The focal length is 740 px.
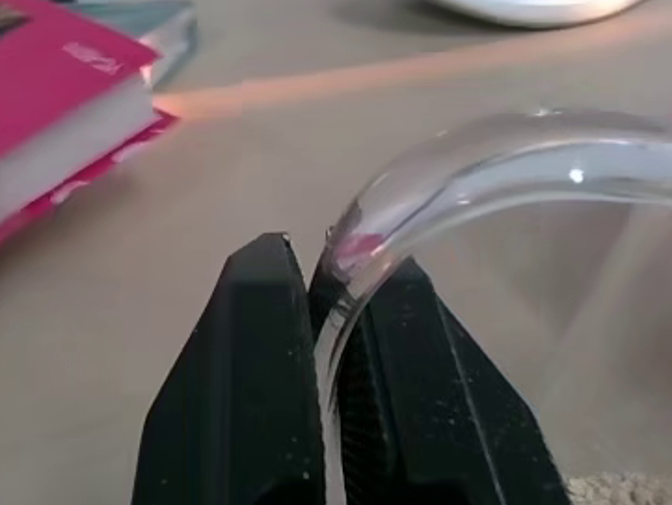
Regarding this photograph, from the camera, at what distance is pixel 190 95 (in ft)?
1.172

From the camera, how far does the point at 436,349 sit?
2.83 inches

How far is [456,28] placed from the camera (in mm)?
412

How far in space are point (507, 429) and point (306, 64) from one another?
1.104 ft

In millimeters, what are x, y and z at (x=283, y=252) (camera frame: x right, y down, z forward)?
(-6, 0, 79)

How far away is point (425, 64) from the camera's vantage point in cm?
37.4

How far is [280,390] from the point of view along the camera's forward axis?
65 millimetres

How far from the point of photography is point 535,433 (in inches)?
2.63

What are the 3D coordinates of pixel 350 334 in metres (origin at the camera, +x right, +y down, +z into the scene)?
(0.001, 0.008, 0.075)

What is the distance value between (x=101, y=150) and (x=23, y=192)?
0.100ft

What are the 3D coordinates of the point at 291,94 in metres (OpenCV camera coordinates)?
(-0.021, -0.076, 0.352)

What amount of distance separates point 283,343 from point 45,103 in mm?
186

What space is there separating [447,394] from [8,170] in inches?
7.22

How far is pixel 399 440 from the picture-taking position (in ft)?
0.207

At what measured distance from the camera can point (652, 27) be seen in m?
0.398

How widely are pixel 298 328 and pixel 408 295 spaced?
13 mm

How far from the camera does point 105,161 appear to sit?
239 mm
